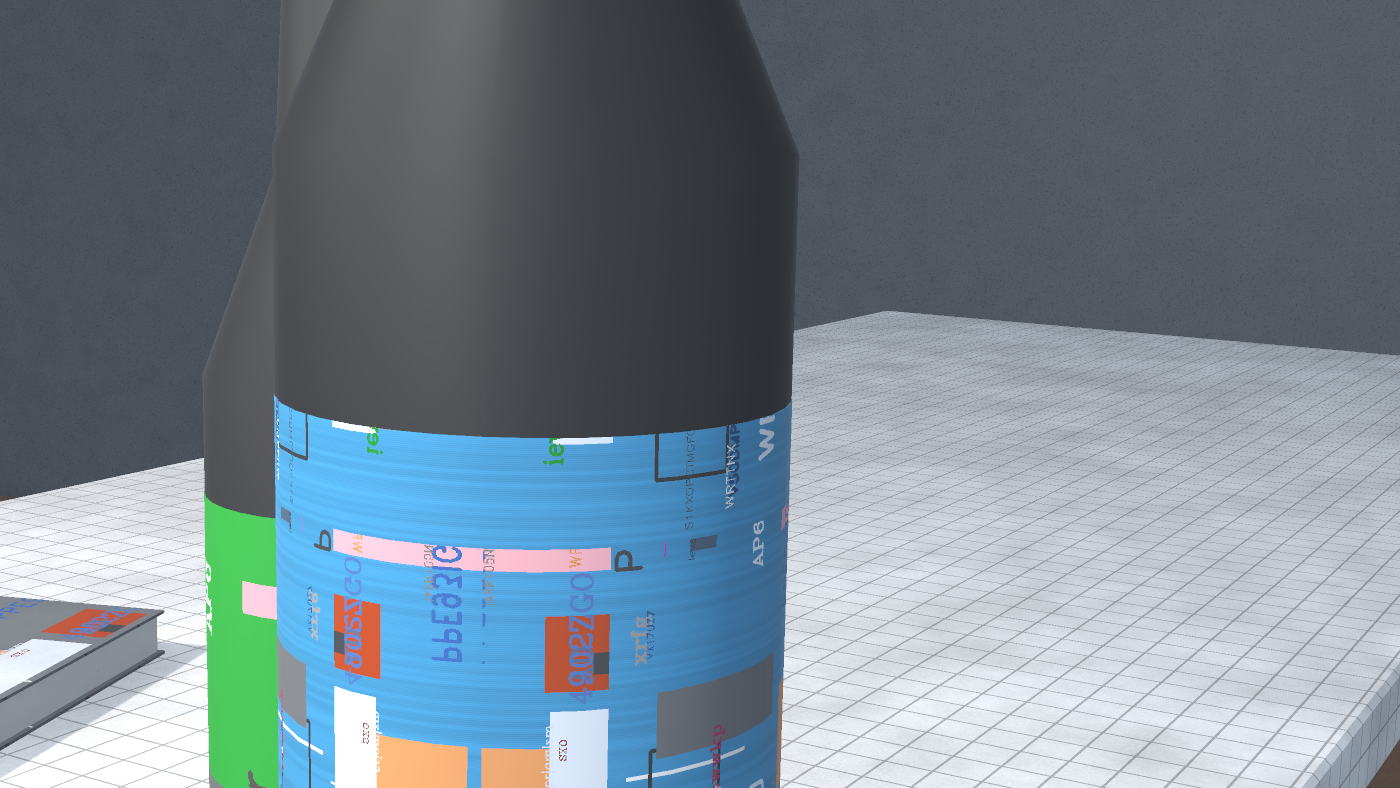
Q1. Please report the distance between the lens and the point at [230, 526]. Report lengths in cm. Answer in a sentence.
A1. The point at [230, 526] is at a depth of 36.1 cm.

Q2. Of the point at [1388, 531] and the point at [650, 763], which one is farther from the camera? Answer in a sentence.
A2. Comparing the point at [1388, 531] and the point at [650, 763], the more distant object is the point at [1388, 531].

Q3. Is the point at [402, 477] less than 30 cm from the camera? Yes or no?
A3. yes

